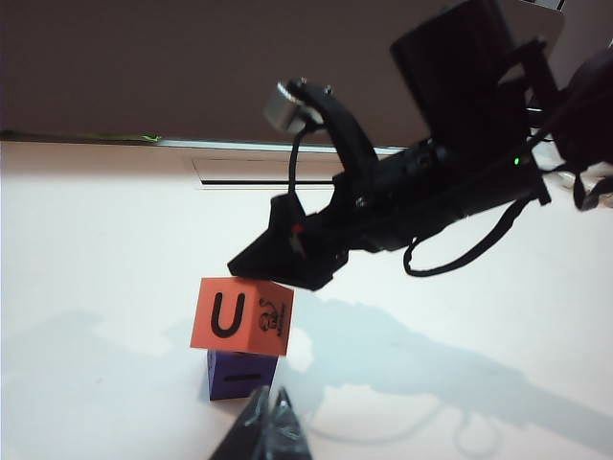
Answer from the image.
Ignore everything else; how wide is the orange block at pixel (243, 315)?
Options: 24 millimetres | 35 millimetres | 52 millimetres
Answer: 52 millimetres
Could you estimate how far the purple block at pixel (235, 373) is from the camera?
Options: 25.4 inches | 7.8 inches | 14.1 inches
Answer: 14.1 inches
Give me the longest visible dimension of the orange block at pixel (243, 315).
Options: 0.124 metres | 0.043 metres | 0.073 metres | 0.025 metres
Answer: 0.073 metres
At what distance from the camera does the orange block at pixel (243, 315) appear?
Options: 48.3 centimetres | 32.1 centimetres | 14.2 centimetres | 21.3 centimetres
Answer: 32.1 centimetres
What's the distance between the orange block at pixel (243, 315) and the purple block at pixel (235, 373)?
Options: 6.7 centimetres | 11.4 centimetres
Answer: 6.7 centimetres
